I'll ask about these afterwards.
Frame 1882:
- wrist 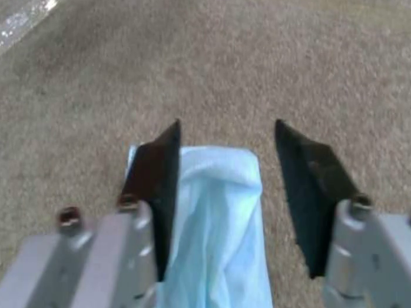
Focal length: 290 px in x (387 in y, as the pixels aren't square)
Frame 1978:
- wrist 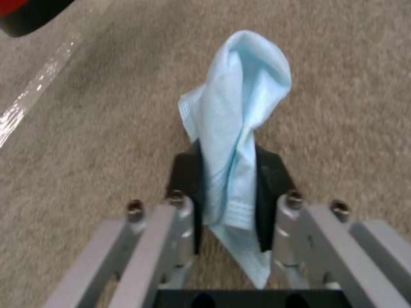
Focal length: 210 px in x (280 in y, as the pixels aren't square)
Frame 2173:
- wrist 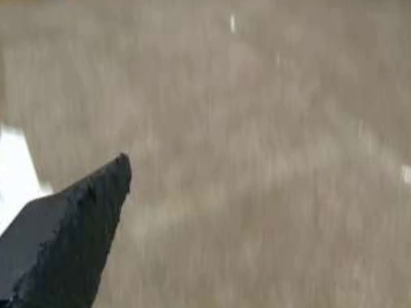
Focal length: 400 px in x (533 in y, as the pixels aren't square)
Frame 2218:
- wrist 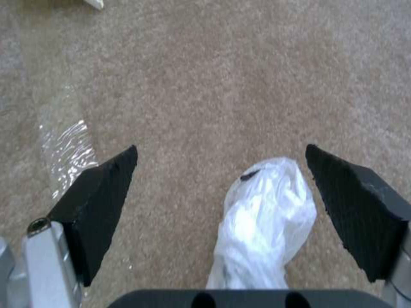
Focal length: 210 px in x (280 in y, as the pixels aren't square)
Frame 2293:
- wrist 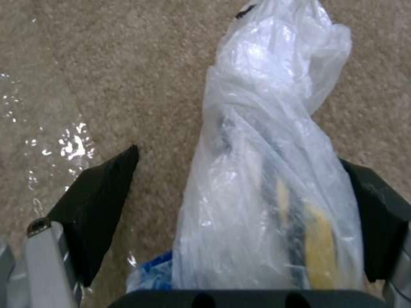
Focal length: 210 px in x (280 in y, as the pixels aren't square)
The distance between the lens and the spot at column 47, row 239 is 62 mm.
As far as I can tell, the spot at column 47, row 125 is 122 mm from the camera.
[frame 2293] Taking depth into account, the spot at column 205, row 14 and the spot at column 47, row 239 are 138 mm apart.
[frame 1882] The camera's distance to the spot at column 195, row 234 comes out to 145 mm.
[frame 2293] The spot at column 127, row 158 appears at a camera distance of 109 mm.
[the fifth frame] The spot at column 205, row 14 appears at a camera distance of 151 mm.
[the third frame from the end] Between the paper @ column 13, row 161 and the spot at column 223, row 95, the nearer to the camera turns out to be the paper @ column 13, row 161.
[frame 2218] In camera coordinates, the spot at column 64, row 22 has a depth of 270 mm.
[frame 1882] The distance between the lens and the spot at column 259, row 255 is 151 mm.
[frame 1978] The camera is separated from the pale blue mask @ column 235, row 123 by 101 mm.
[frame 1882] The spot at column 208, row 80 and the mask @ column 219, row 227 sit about 130 mm from each other.
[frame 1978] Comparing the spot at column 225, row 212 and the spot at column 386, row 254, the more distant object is the spot at column 225, row 212.
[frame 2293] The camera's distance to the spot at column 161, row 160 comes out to 120 mm.
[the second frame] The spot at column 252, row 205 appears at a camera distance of 98 mm.
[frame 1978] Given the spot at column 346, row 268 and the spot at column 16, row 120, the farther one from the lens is the spot at column 16, row 120.
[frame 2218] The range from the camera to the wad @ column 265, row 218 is 130 mm.
